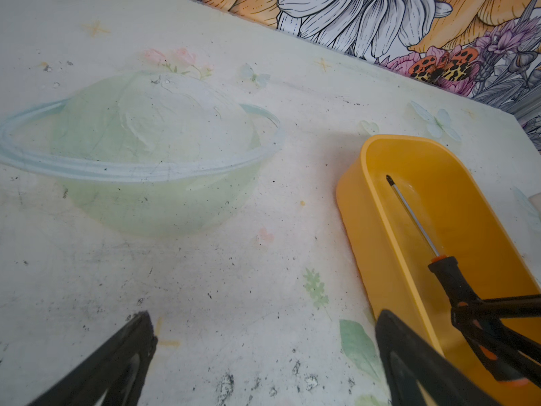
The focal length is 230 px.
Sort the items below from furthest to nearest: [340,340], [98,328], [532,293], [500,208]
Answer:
[500,208] → [532,293] → [340,340] → [98,328]

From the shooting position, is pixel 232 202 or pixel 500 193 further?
pixel 500 193

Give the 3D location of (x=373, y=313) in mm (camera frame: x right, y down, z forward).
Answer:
(103, 103, 233)

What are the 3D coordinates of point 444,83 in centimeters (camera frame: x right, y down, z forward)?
(42.3, -27.3, 55.4)

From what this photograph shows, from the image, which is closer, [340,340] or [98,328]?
[98,328]

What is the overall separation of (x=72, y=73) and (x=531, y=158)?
0.852 metres

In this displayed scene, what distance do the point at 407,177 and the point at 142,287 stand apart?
33.9 centimetres

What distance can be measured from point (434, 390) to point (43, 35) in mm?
410

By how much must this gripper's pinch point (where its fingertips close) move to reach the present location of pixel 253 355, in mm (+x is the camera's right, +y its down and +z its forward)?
(-12, 64, 87)

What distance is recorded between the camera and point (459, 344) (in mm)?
251

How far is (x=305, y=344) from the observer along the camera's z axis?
0.200m

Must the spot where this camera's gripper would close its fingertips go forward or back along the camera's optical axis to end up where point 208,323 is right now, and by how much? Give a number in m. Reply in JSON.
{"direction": "forward", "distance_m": 0.086}

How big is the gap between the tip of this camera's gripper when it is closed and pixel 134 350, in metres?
0.048

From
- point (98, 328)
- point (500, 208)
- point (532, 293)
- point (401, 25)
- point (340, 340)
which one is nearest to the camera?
point (98, 328)

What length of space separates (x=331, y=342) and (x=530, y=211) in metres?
0.483

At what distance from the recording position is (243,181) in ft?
0.809

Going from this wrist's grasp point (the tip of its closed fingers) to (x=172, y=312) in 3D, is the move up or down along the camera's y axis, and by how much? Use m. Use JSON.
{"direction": "down", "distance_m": 0.030}

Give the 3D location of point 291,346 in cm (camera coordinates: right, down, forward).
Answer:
(1.7, 11.3, 19.5)

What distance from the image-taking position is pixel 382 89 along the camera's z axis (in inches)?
17.01

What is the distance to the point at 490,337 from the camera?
186 mm

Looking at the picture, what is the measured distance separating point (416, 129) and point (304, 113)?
0.233 m

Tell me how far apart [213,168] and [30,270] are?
0.157 m

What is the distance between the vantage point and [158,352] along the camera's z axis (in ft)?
0.537

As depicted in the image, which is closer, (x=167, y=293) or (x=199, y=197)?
(x=167, y=293)

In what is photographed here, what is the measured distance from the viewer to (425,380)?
0.231ft

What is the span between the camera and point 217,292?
0.633 feet

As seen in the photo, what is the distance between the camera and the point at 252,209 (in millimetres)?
236
